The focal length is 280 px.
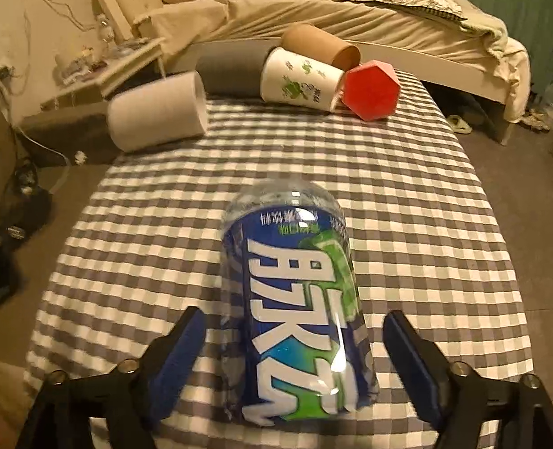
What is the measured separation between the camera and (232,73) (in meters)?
0.297

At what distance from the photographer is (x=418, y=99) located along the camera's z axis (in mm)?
327

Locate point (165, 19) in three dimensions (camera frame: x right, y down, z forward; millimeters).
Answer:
(-547, -977, 965)

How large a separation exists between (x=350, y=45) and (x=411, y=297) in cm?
30.4

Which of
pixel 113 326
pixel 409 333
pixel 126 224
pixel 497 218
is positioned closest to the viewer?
pixel 409 333

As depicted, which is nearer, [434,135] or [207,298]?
[207,298]

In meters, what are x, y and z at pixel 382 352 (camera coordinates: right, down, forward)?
(0.061, 0.075, 0.140)

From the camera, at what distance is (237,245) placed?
0.120 meters

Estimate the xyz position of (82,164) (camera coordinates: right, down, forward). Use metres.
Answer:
(-0.563, -0.180, 0.640)

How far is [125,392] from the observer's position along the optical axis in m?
0.057

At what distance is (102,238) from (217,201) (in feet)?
0.356

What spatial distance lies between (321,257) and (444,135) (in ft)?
0.880

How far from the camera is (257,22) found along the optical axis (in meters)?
0.958

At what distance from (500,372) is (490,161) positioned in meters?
1.355

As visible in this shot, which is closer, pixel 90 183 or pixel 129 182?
pixel 129 182

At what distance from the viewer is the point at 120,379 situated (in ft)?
0.201

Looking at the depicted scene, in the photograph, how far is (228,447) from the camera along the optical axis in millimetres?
112

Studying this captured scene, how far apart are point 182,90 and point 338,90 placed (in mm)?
164

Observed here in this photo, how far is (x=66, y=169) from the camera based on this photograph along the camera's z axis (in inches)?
25.06

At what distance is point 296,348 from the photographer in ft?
0.286

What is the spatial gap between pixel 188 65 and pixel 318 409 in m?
1.407

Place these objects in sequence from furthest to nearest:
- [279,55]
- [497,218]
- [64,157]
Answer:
[497,218] > [64,157] > [279,55]

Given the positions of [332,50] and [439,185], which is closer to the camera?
[439,185]
